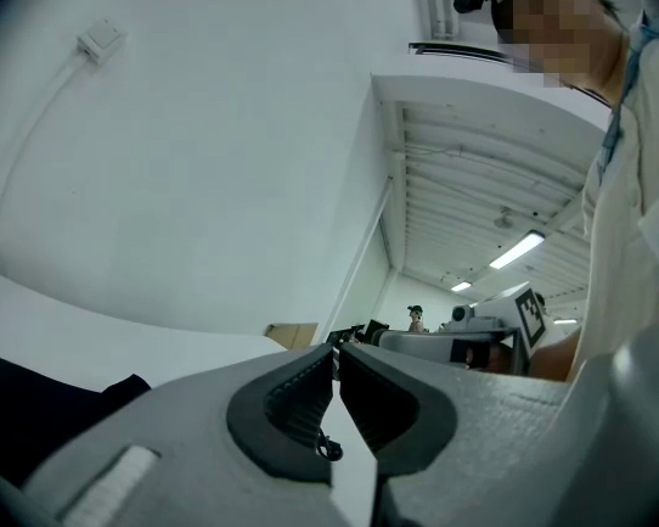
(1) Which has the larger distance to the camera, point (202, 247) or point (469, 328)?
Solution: point (202, 247)
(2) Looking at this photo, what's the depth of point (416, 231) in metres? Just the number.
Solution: 3.12
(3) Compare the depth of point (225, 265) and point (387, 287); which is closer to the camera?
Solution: point (225, 265)
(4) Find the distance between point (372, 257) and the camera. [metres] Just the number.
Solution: 3.12
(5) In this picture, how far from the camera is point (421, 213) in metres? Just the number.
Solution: 2.58
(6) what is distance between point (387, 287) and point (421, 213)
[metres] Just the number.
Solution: 2.25
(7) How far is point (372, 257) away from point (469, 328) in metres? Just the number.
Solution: 3.02
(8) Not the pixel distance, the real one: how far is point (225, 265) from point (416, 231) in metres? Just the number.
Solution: 3.23
